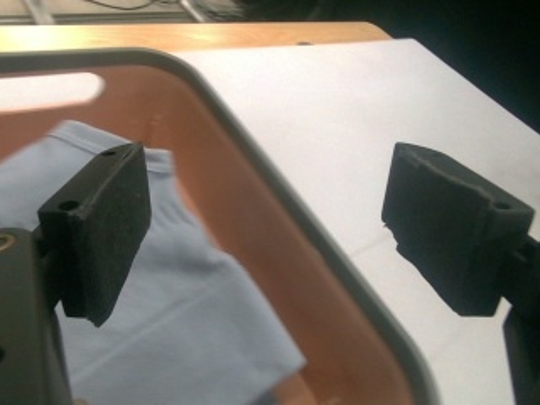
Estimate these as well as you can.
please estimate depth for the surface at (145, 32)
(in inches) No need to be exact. Roughly 18 in from the viewpoint.
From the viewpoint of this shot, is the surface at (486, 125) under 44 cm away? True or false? false
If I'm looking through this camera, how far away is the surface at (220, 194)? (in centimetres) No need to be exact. Depth: 25 cm.
